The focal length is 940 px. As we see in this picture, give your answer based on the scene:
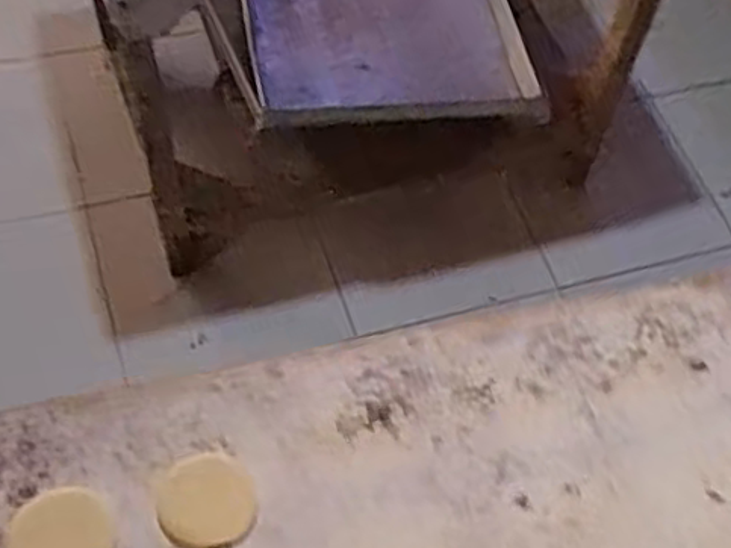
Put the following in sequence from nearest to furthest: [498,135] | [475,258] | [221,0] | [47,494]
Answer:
[47,494], [221,0], [498,135], [475,258]

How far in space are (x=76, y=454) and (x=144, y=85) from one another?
3.857 feet

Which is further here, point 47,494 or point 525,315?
point 525,315

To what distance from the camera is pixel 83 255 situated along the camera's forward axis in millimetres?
1824

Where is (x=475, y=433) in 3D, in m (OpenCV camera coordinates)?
(0.070, 0.101, 0.587)

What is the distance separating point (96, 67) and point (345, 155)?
58.2cm

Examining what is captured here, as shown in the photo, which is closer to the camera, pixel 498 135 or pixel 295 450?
pixel 295 450

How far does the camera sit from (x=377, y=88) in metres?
1.774

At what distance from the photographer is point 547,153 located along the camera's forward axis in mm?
1872

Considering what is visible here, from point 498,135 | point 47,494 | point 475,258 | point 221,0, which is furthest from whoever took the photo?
point 475,258

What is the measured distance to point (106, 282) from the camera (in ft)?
5.938

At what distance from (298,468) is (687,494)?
23.9 cm

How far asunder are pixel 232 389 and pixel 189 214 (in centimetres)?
118.4

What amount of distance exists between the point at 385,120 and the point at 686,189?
684 millimetres

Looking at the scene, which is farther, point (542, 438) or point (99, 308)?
point (99, 308)

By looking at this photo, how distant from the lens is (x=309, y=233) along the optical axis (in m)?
1.819

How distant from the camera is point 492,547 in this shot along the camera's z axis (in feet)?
1.805

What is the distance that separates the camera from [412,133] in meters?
1.769

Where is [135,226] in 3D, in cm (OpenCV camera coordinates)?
(-43.0, -8.8, 177.9)

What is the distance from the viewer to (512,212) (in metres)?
1.960

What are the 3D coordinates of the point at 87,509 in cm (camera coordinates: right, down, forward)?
(-16.1, 13.6, 54.4)

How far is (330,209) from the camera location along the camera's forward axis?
5.991 ft

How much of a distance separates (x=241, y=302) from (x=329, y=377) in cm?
121.4
